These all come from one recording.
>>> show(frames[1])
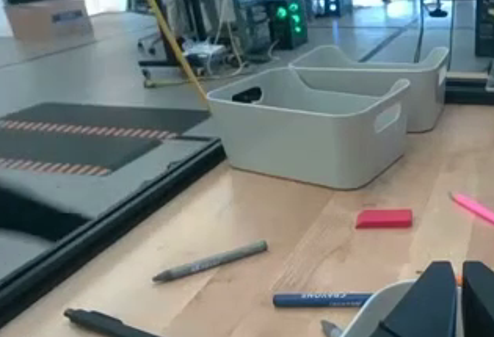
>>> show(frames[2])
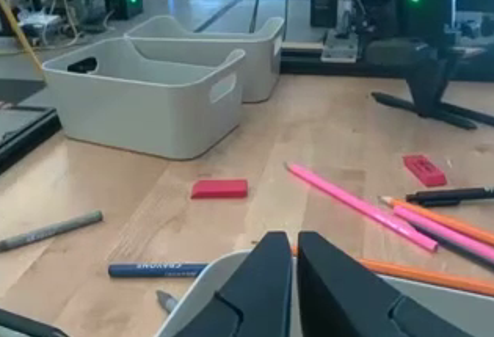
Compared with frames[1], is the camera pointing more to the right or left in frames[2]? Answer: right
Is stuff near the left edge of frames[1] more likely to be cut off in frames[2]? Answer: yes
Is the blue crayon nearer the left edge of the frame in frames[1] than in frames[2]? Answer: no
